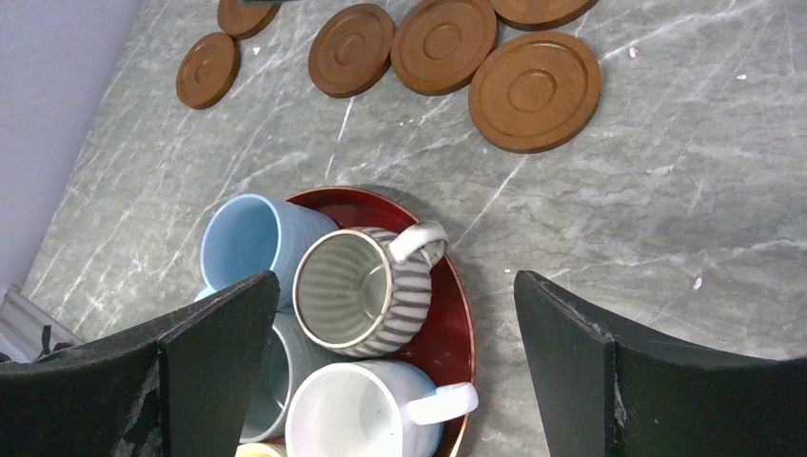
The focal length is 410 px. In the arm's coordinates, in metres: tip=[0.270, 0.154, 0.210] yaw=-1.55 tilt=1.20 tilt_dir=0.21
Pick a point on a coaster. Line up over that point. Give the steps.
Coaster: pixel (533, 97)
Where the gripper would land: (514, 316)
Error right in the picture ≈ 0.030 m
Error up in the picture ≈ 0.181 m
Picture right, in the arm's axes = (cos(yaw), sin(yaw)) = (cos(-1.55), sin(-1.55)) = (0.021, -1.000)
Picture up, in the arm's axes = (-sin(yaw), cos(yaw)) = (1.000, 0.021)
Move = error right × picture right + error up × picture up = 0.030 × (0.021, -1.000) + 0.181 × (1.000, 0.021) = (0.182, -0.026) m
New position = tip + move = (0.270, 0.154) + (0.182, -0.026) = (0.452, 0.128) m
Length of the move = √(0.182² + (-0.026)²) = 0.184 m
Lined up already (within 0.02 m)? 0.184 ≥ 0.02, so no
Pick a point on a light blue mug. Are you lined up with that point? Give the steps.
Light blue mug: pixel (262, 232)
Where the gripper would land: (514, 316)
Error right in the picture ≈ -0.213 m
Error up in the picture ≈ 0.076 m
Picture right, in the arm's axes = (cos(yaw), sin(yaw)) = (cos(-1.55), sin(-1.55)) = (0.021, -1.000)
Picture up, in the arm's axes = (-sin(yaw), cos(yaw)) = (1.000, 0.021)
Move = error right × picture right + error up × picture up = -0.213 × (0.021, -1.000) + 0.076 × (1.000, 0.021) = (0.072, 0.215) m
New position = tip + move = (0.270, 0.154) + (0.072, 0.215) = (0.342, 0.369) m
Length of the move = √(0.072² + 0.215²) = 0.227 m
Lined up (within 0.02 m)? 0.227 ≥ 0.02, so no
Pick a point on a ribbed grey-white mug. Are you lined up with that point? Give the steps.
Ribbed grey-white mug: pixel (363, 278)
Where the gripper would land: (514, 316)
Error right in the picture ≈ -0.123 m
Error up in the picture ≈ 0.034 m
Picture right, in the arm's axes = (cos(yaw), sin(yaw)) = (cos(-1.55), sin(-1.55)) = (0.021, -1.000)
Picture up, in the arm's axes = (-sin(yaw), cos(yaw)) = (1.000, 0.021)
Move = error right × picture right + error up × picture up = -0.123 × (0.021, -1.000) + 0.034 × (1.000, 0.021) = (0.031, 0.124) m
New position = tip + move = (0.270, 0.154) + (0.031, 0.124) = (0.301, 0.278) m
Length of the move = √(0.031² + 0.124²) = 0.128 m
Lined up (within 0.02 m)? 0.128 ≥ 0.02, so no
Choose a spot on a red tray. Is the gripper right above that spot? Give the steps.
Red tray: pixel (441, 349)
Where the gripper would land: (514, 316)
Error right in the picture ≈ -0.061 m
Error up in the picture ≈ -0.026 m
Picture right, in the arm's axes = (cos(yaw), sin(yaw)) = (cos(-1.55), sin(-1.55)) = (0.021, -1.000)
Picture up, in the arm's axes = (-sin(yaw), cos(yaw)) = (1.000, 0.021)
Move = error right × picture right + error up × picture up = -0.061 × (0.021, -1.000) + (-0.026) × (1.000, 0.021) = (-0.027, 0.060) m
New position = tip + move = (0.270, 0.154) + (-0.027, 0.060) = (0.243, 0.214) m
Length of the move = √((-0.027)² + 0.060²) = 0.066 m
Lined up (within 0.02 m)? 0.066 ≥ 0.02, so no
